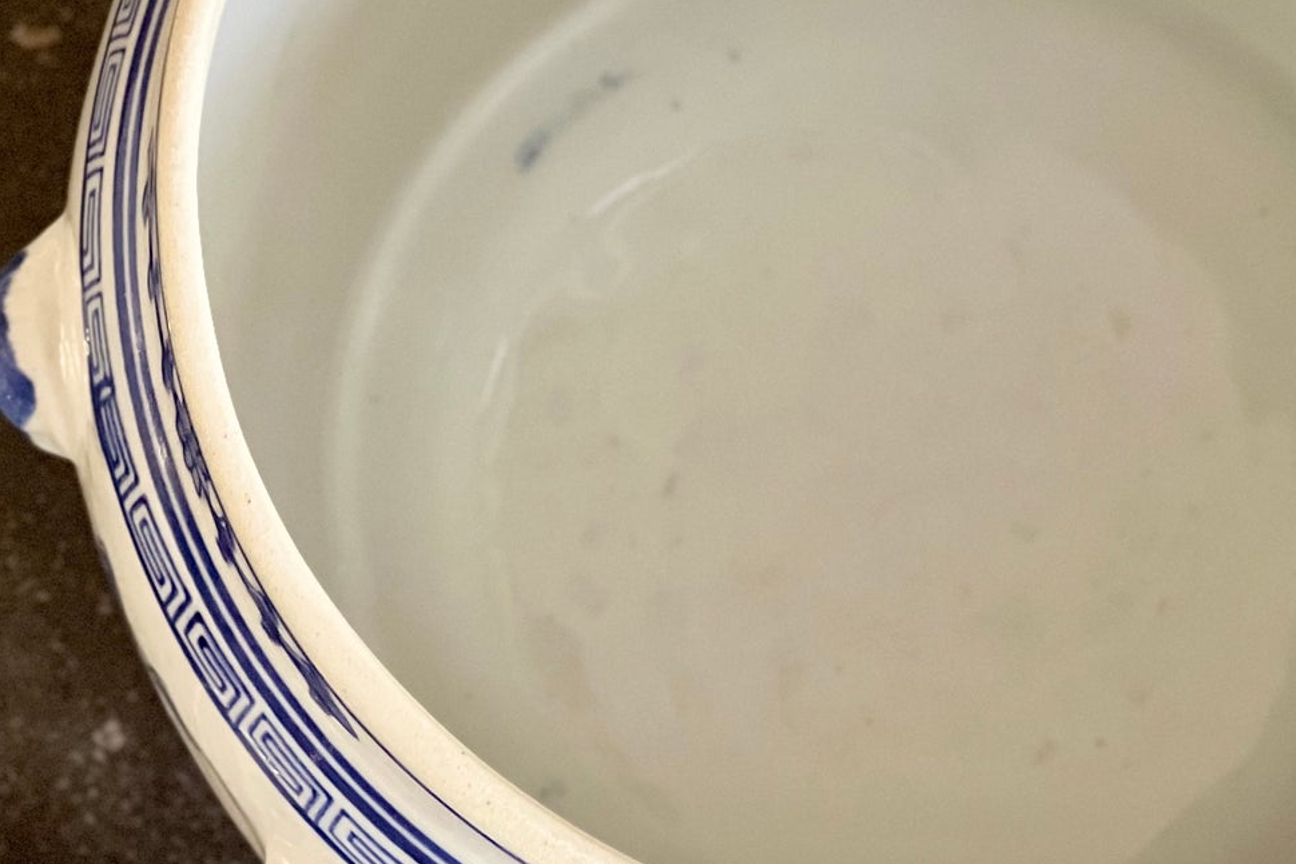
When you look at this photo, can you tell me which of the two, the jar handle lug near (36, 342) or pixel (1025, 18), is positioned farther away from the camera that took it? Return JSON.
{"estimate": "pixel (1025, 18)"}
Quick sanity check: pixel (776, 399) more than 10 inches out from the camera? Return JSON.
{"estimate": true}
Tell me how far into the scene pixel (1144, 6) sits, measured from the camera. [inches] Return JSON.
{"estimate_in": 22.0}
